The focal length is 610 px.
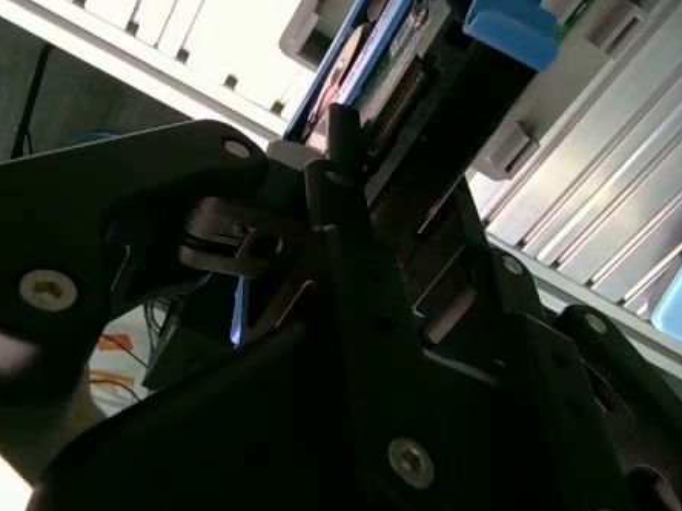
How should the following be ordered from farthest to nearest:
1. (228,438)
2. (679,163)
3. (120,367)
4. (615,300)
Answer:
(120,367) → (615,300) → (679,163) → (228,438)

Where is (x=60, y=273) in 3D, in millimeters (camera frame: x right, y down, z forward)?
(-34, 2, 74)

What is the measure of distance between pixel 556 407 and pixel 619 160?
446 mm

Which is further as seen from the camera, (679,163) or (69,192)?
(679,163)

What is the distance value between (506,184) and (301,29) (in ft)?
0.676

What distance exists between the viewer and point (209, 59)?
0.442 metres

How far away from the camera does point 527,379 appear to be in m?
0.091

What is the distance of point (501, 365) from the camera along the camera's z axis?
0.101 m

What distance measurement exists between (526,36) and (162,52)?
0.380 metres

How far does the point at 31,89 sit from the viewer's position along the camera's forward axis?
4.147ft

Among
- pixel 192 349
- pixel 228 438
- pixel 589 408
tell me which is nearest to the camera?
pixel 228 438

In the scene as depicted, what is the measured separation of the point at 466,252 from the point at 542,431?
0.177ft

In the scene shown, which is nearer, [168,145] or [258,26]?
[168,145]

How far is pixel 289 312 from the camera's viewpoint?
0.103m

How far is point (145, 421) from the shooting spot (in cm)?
6.6

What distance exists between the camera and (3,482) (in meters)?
0.066

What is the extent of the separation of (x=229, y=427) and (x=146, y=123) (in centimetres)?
138.9

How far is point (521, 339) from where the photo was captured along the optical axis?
9.8 centimetres

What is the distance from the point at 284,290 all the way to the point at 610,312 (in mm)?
526

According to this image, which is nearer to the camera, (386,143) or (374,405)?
(374,405)

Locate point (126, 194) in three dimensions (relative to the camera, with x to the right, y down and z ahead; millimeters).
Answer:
(-32, -9, 90)

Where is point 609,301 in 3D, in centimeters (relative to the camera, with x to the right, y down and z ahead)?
(24.5, 4.2, 55.8)

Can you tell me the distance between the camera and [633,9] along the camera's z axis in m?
0.383
